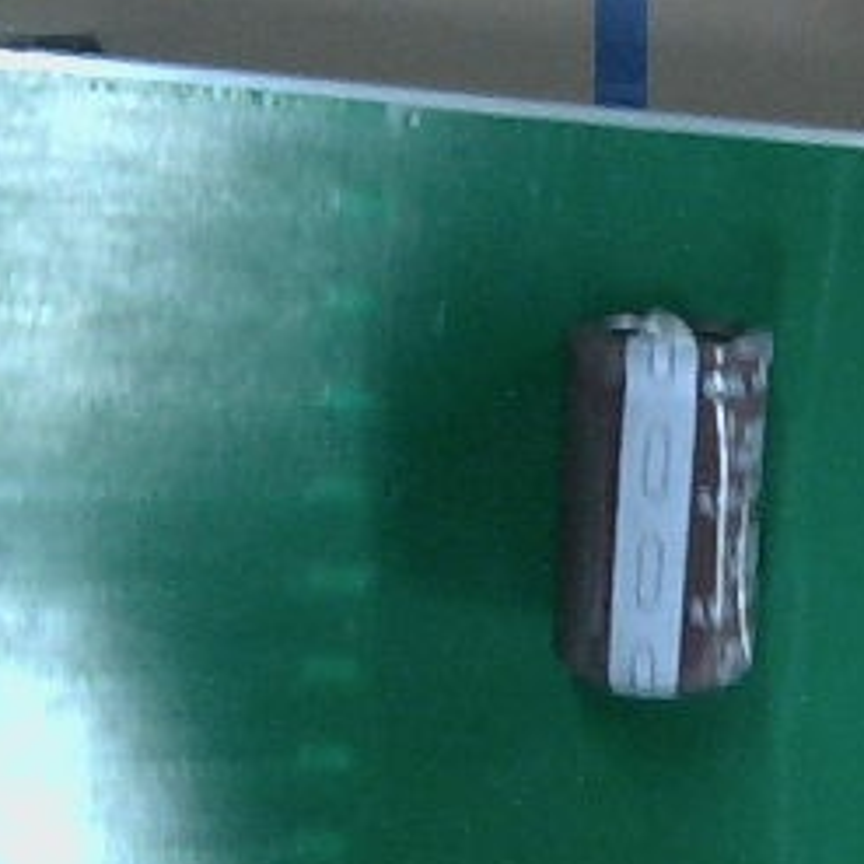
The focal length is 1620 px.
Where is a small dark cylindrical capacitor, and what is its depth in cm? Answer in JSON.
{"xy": [662, 390], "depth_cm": 22.4}
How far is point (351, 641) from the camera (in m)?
0.245
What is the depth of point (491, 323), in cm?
23.7
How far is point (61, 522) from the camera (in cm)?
23.7
